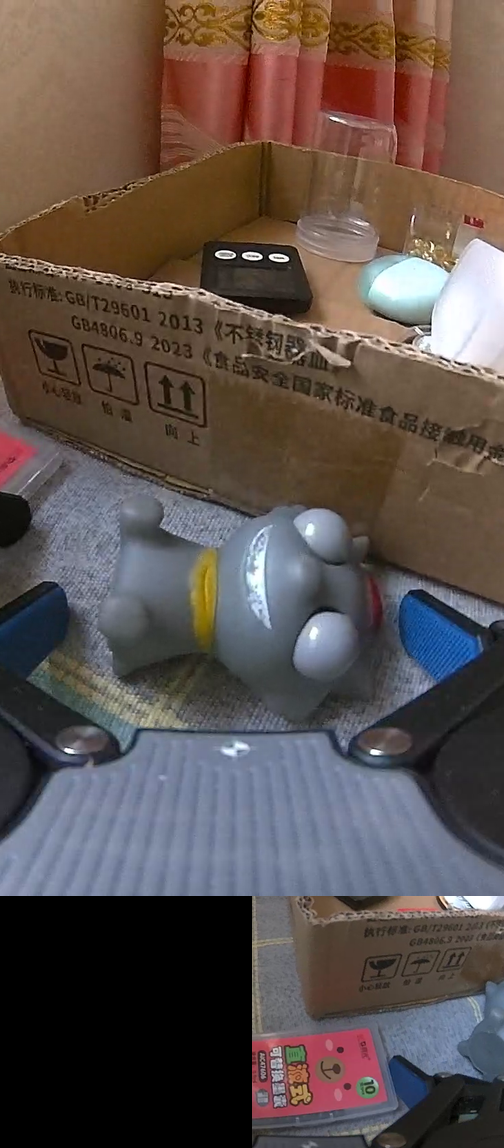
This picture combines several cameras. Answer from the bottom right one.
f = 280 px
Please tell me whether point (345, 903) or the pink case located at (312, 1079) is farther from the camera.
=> Point (345, 903) is the more distant one.
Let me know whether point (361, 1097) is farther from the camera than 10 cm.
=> Yes.
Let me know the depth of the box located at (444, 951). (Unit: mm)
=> Roughly 150 mm from the viewpoint.
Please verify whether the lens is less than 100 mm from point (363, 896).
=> No.
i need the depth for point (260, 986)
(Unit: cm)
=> Approximately 17.4 cm.
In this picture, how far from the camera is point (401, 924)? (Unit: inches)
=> Point (401, 924) sits about 4.8 in away.
